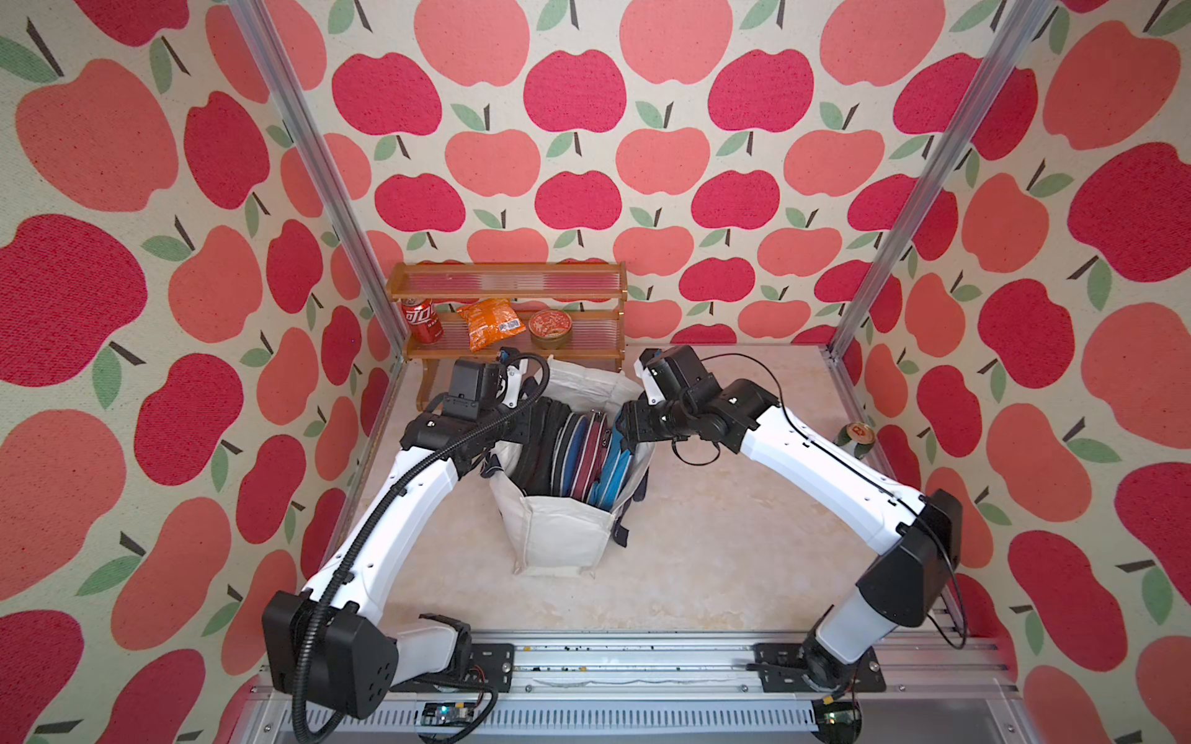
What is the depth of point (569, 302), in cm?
117.2
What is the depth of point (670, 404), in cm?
66.6
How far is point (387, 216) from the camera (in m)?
0.985
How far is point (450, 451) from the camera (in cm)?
52.0
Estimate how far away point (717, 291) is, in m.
1.147
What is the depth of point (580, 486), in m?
0.797
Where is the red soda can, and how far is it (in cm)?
(422, 319), 96.3 cm
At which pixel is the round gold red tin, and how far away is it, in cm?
(548, 328), 100.5 cm
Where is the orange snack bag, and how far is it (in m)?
(490, 321), 1.012 m
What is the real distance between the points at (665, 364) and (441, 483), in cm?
31.5
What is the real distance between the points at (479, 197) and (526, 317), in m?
0.266
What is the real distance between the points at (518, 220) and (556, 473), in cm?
56.6
